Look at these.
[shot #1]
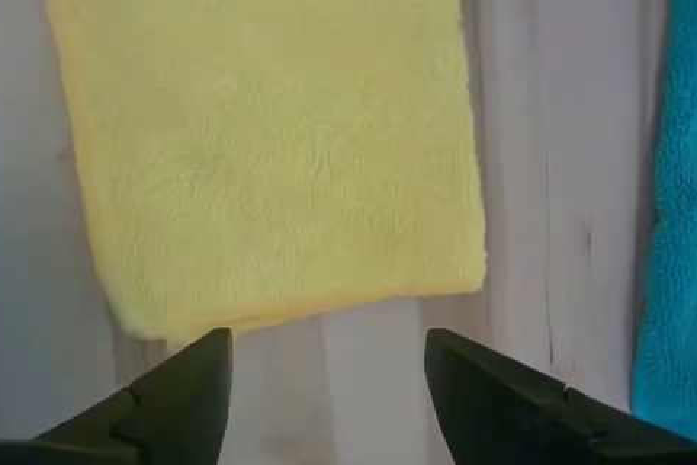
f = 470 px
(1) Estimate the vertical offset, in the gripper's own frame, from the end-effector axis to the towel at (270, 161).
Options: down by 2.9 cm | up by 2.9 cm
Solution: up by 2.9 cm
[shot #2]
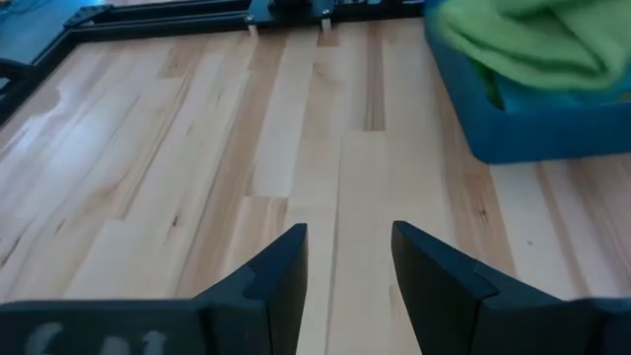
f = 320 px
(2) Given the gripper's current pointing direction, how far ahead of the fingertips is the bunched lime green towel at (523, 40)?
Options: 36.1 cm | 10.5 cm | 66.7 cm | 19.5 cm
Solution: 19.5 cm
